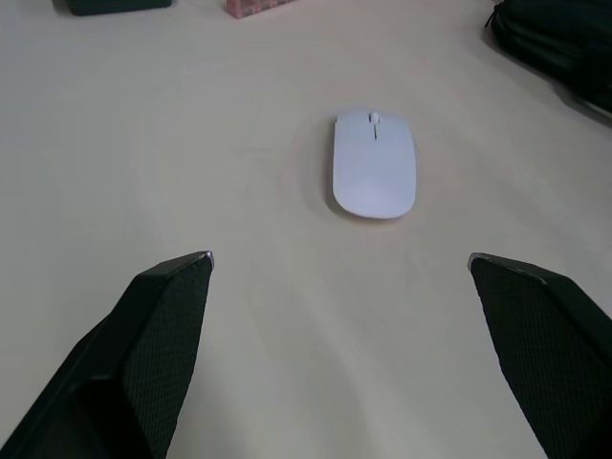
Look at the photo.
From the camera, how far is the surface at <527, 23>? Approximately 37.4 cm.
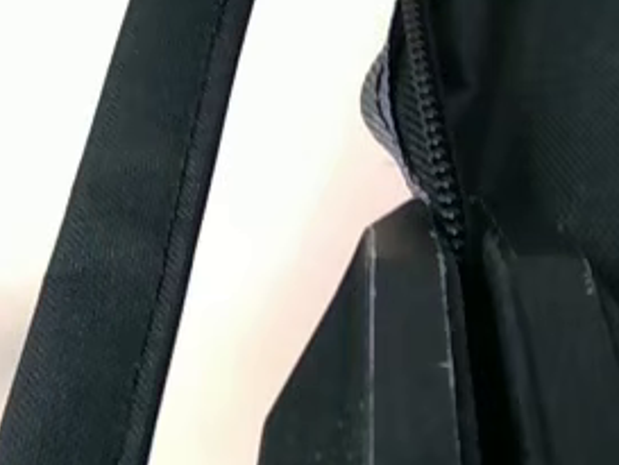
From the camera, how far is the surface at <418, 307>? Approximately 7.4 cm.
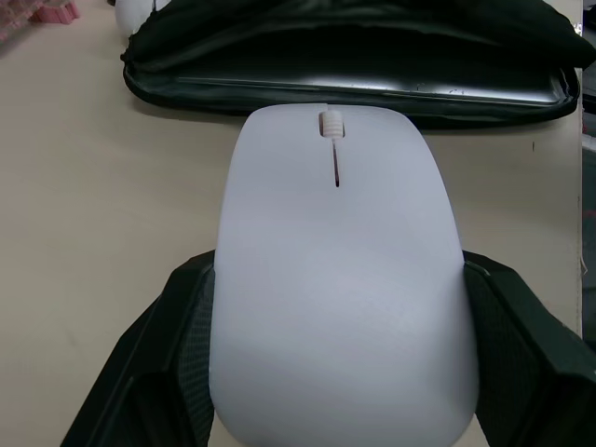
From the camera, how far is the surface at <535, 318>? Approximately 6.3 cm.
